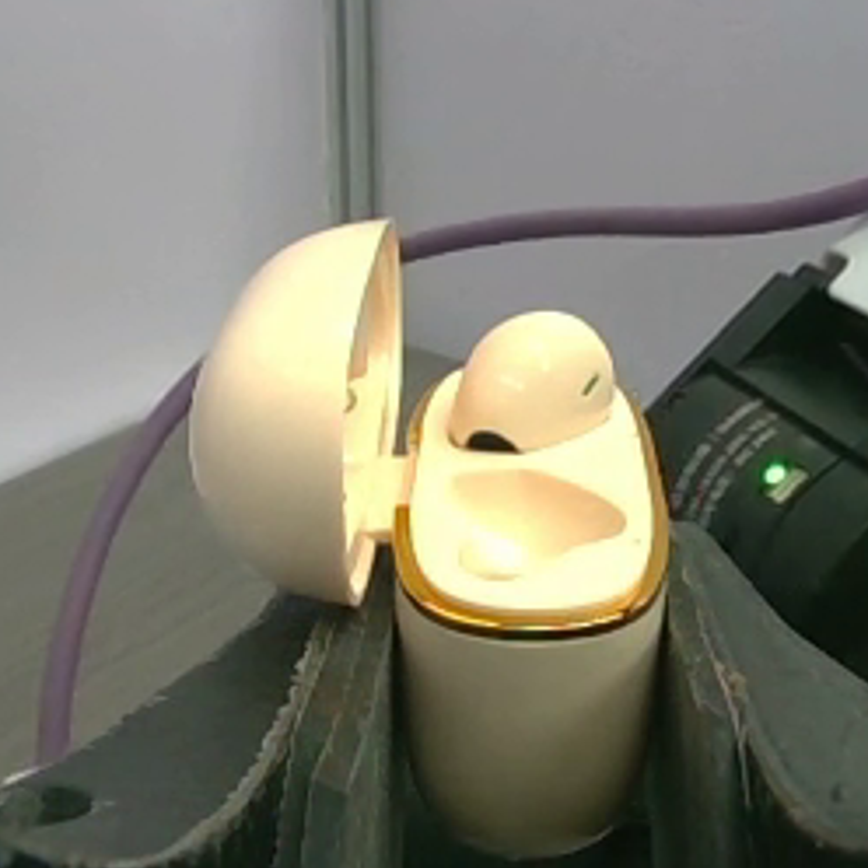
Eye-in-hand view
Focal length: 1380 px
How far does the white earbud located at [537, 390] sit from the cream charging case located at [530, 554]? Roughly is fine.
-> 2cm
3.4cm wide hole, the white earbud located at [537, 390] pass or not
A) No
B) Yes
-> B
